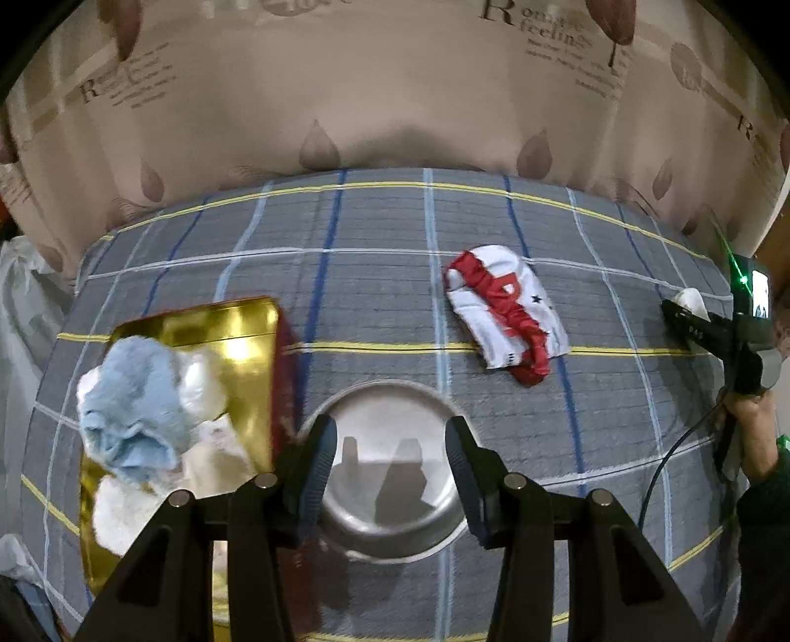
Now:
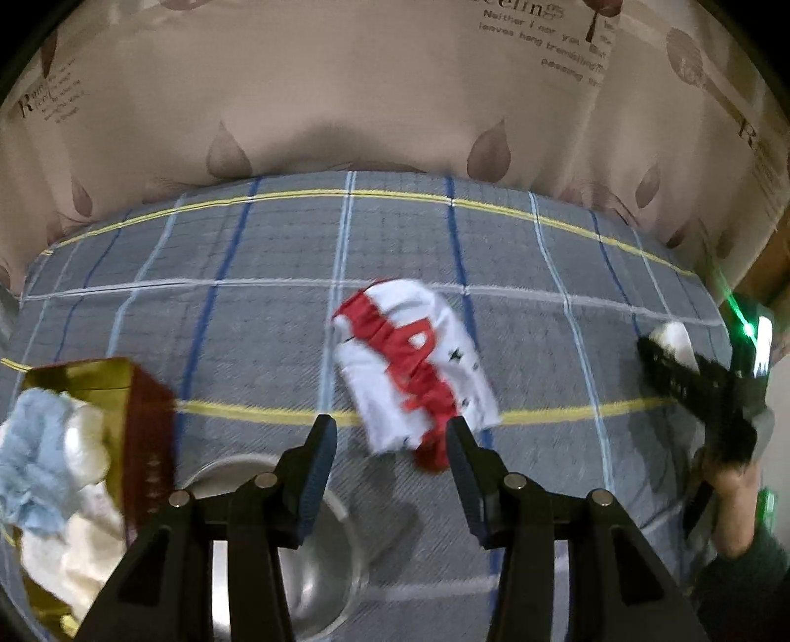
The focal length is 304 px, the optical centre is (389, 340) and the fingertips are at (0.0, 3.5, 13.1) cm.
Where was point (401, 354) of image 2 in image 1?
[499, 297]
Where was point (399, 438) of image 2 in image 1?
[506, 355]
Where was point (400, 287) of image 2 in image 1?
[494, 250]
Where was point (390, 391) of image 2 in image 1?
[494, 323]
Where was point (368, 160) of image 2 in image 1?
[438, 160]
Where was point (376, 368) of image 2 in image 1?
[482, 308]
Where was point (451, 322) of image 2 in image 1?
[530, 276]
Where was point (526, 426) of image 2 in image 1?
[587, 358]
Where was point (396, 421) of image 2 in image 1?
[503, 343]
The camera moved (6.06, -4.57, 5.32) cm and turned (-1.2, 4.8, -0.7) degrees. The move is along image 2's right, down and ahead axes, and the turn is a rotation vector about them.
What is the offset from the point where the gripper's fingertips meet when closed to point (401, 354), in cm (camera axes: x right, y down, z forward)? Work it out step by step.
Same point in image 1: (499, 297)
Lens distortion: too large to triangulate
Depth ≈ 17.9 cm
Right of the camera = (x − centre x) × depth / focal length = (401 − 389) × 17.9 / 304 = 0.7 cm
Down from the camera = (y − centre y) × depth / focal length = (354 − 340) × 17.9 / 304 = 0.8 cm
From the fingertips = (right, down, depth) − fingertips = (0.7, 0.8, 17.9) − (0.0, 3.5, 13.1) = (0.7, -2.7, 4.8) cm
Between the fingers? no
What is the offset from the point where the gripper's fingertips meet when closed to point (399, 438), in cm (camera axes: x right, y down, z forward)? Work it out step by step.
Same point in image 1: (506, 355)
Lens distortion: small
Corrected for the turn = (506, 355) rotated by (1.2, -4.8, 0.7) degrees = (477, 350)
Parallax in y = 350 − 438 = -88 px
Pixels from centre = 350 − 340 = 10 px
Depth = (focal length × move down − pixels from centre × move ahead) / parallax = (304 × (-4.57) − 10 × 5.32) / (-88) = (-1389.28 − 53.2) / (-88) = -1442.48 / (-88) = 16.4 cm
Right of the camera ≈ 0.6 cm
Down from the camera ≈ 5.5 cm
From the fingertips = (right, down, depth) − fingertips = (0.6, 5.5, 16.4) − (0.0, 3.5, 13.1) = (0.6, 2.0, 3.3) cm
Between the fingers? no
